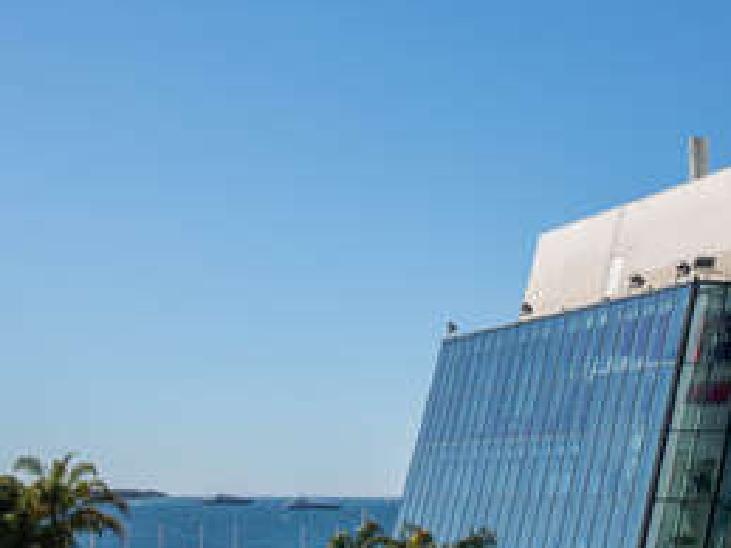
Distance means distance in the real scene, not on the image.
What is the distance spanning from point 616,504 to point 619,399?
4.09 m

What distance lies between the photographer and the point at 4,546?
2058 inches

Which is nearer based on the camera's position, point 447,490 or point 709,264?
point 709,264

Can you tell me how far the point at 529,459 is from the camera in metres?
53.7

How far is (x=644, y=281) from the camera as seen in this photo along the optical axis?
5590 centimetres

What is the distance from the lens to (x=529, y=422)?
180 feet

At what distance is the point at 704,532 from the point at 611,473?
173 inches

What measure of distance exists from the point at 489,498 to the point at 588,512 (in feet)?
27.4

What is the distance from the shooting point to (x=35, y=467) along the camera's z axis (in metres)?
53.9

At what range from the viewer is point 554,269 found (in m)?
64.1

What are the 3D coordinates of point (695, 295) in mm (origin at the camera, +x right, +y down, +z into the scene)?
(11485, 728, 46544)

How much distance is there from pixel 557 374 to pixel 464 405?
788 cm

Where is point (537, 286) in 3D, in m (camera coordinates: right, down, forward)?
(8.37, 0.62, 65.50)

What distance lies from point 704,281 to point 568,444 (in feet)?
28.7

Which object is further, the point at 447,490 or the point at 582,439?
the point at 447,490

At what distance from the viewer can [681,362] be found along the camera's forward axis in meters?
46.1

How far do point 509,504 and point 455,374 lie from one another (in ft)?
32.4

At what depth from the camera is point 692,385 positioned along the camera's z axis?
45.9m

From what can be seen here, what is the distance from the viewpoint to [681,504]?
44.6 m

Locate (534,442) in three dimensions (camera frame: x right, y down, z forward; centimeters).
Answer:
(677, 670, 5371)
